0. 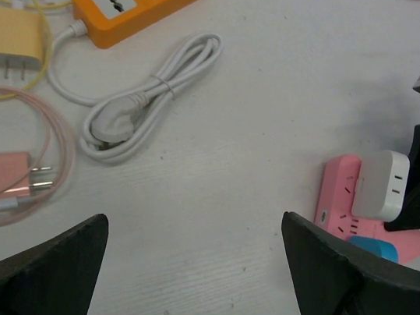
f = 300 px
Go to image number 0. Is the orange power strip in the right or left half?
Left
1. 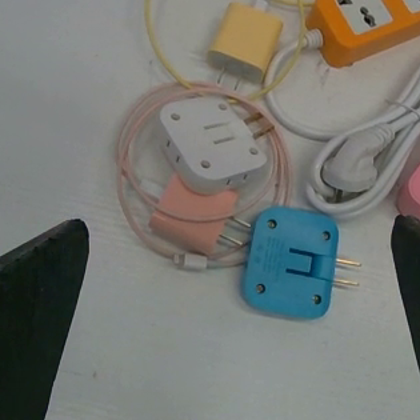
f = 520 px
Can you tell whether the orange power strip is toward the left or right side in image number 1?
Right
